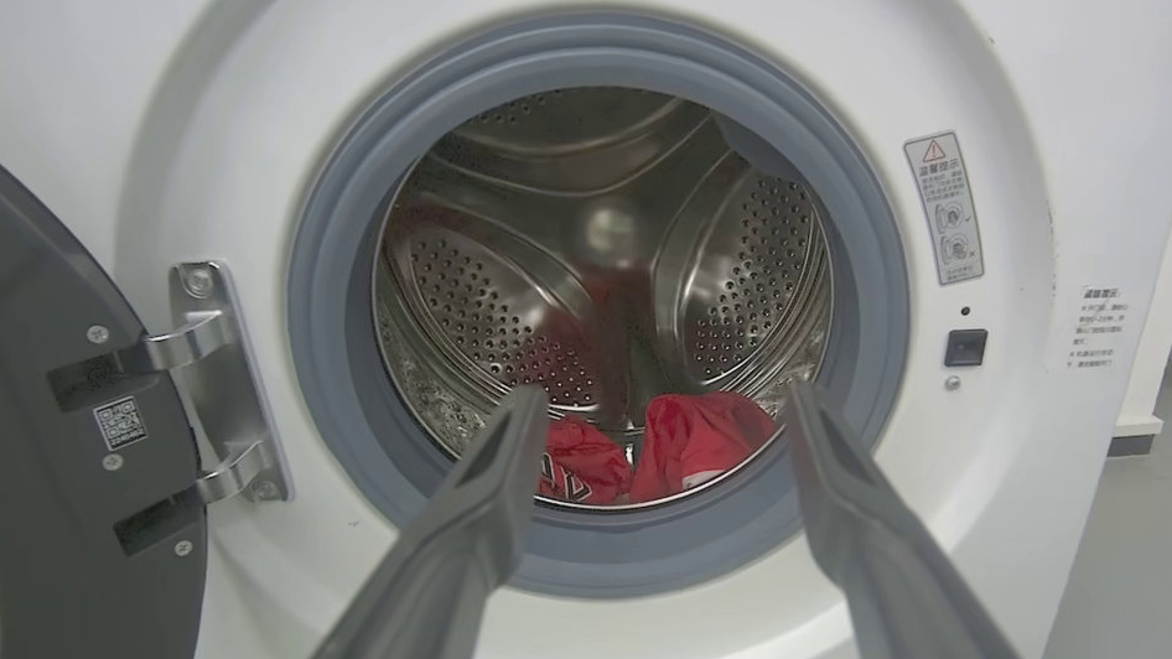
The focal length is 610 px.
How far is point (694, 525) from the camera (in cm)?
43.0
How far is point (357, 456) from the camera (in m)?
0.354
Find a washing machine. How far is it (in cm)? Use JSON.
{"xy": [325, 186], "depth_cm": 29.4}
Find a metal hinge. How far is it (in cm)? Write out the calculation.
Pixel: (203, 349)
Opposite edges: (171, 268), (237, 493)
Apparent size = √((237 - 171)² + (493 - 268)²) = 234 px
Physical size ≈ 12.3 cm
Depth = focal length · physical size / apparent size = 610 · 12.3 / 234 = 32.1 cm
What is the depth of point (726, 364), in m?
0.808
